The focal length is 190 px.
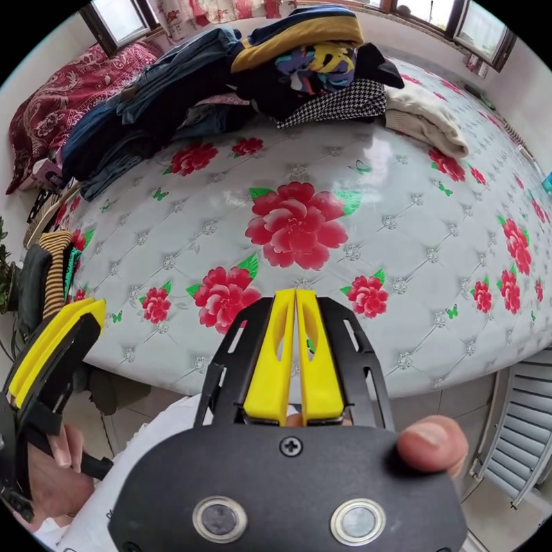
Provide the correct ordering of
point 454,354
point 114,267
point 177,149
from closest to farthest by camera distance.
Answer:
point 454,354 → point 114,267 → point 177,149

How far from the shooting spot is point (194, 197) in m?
0.492

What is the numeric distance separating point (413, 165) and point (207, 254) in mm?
655

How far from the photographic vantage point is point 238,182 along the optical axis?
1.598 feet

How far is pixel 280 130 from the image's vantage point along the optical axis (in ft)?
1.735

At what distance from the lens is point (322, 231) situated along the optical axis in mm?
425

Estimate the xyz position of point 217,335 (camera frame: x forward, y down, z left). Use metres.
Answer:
(0.389, 0.125, 0.125)

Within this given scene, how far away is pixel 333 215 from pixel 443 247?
1.002 ft

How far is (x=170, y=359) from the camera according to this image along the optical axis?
0.384 m

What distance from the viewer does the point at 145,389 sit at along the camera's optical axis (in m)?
1.183

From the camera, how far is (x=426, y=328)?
1.127 feet

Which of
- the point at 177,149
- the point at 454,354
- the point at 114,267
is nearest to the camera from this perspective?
the point at 454,354

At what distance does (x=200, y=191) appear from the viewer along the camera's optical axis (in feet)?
1.626

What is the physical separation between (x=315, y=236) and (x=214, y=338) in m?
0.311

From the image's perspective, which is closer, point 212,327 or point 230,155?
point 212,327

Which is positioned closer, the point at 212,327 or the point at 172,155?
the point at 212,327

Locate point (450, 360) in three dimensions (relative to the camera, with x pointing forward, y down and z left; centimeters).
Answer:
(31.6, 19.1, -41.4)

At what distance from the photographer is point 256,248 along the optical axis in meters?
0.431

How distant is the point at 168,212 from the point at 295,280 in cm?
40.1

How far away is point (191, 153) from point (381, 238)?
0.628 m

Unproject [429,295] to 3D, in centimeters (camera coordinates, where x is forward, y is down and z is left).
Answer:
(36.2, 3.6, -35.3)

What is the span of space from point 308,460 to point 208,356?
1.290 feet

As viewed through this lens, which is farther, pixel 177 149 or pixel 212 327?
pixel 177 149
